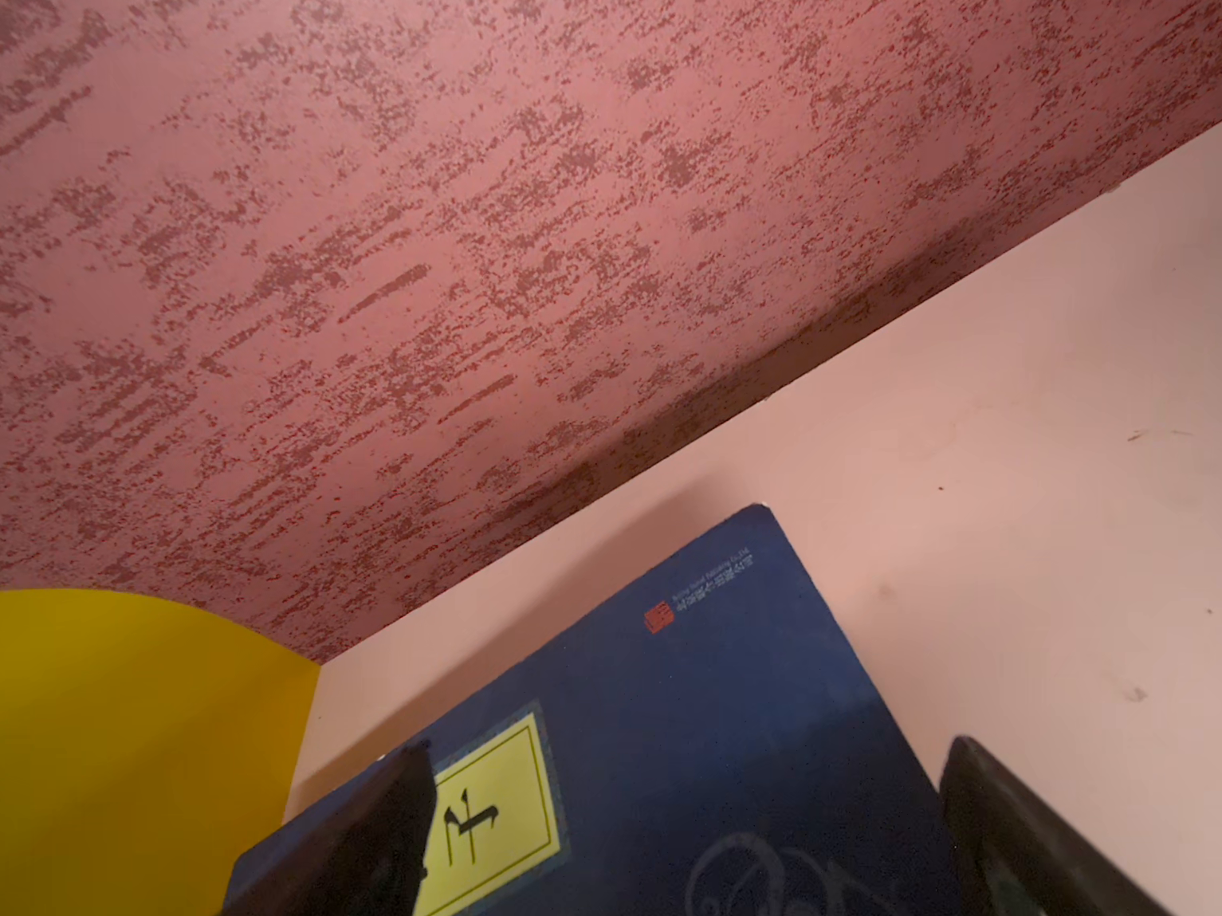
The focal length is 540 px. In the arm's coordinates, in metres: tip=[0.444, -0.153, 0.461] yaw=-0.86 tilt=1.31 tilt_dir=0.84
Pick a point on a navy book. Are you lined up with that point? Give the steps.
Navy book: pixel (716, 667)
Spot straight below the gripper: (728, 812)
Offset right in the picture: about 0.001 m
Offset up in the picture: about 0.026 m
Picture right, in the arm's axes = (cos(yaw), sin(yaw)) = (cos(-0.86), sin(-0.86)) = (0.652, -0.758)
Picture up, in the arm's axes = (-sin(yaw), cos(yaw)) = (0.758, 0.652)
Move = offset right * picture right + offset up * picture up = 0.001 * (0.652, -0.758) + 0.026 * (0.758, 0.652) = (0.020, 0.016) m
New position = tip + move = (0.444, -0.153) + (0.020, 0.016) = (0.464, -0.137) m
Distance to move = sqrt(0.020^2 + 0.016^2) = 0.026 m
Lined up (within 0.02 m)? 0.026 >= 0.02, so no
